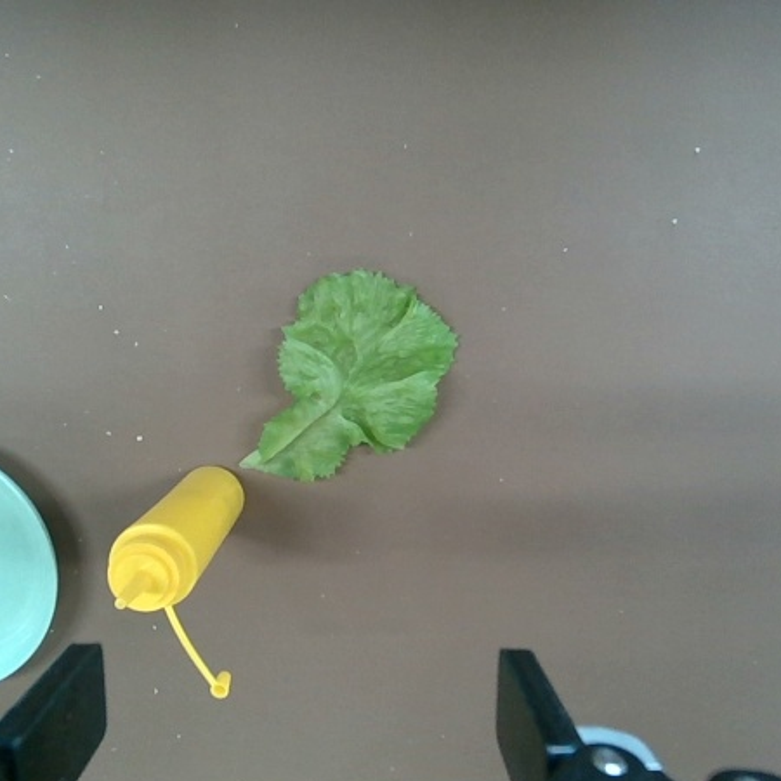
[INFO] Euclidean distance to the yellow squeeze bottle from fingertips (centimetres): 19.9
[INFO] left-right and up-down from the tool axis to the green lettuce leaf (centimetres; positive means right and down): (2.3, -6.9)
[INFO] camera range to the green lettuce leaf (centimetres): 45.9
